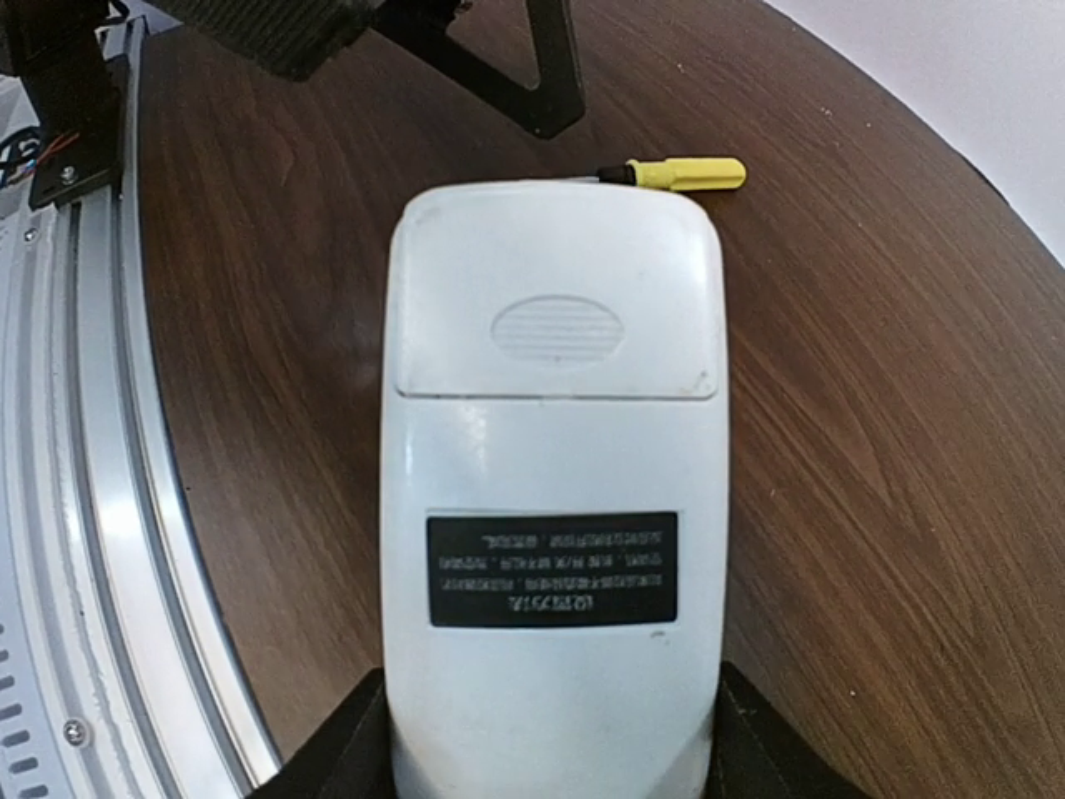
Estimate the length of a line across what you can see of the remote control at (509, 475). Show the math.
Actual size ~ 5.1 cm
Edge pixels: (379, 470), (728, 485)
Size in pixels = sqrt((728 - 379)**2 + (485 - 470)**2) = 349 px
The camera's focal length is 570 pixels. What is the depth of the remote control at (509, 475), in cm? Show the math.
Distance from the camera = focal length * actual size / size in pixels = 570 * 5.1 / 349 = 8.3 cm
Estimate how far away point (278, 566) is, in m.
0.181
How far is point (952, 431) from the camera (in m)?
0.254
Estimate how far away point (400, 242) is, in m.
0.083
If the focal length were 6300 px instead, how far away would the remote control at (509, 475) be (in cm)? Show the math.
Distance from the camera = focal length * actual size / size in pixels = 6300 * 5.1 / 349 = 92.1 cm
